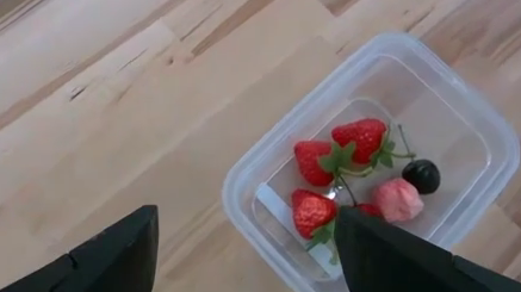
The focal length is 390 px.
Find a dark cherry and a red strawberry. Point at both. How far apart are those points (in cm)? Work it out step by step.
Dark cherry: pixel (420, 172), depth ≈ 26.8 cm
Red strawberry: pixel (314, 207), depth ≈ 24.9 cm
Gap in the image plane ≈ 8.2 cm
Depth gap = 26.8 − 24.9 = 1.9 cm
Distance = √(gap in the image plane² + depth gap²) = √(8.2² + 1.9²) = 8.4 cm
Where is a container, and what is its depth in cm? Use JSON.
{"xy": [396, 85], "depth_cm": 30.5}
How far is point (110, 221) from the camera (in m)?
0.265
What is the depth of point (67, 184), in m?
0.268
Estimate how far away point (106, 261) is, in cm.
7.0
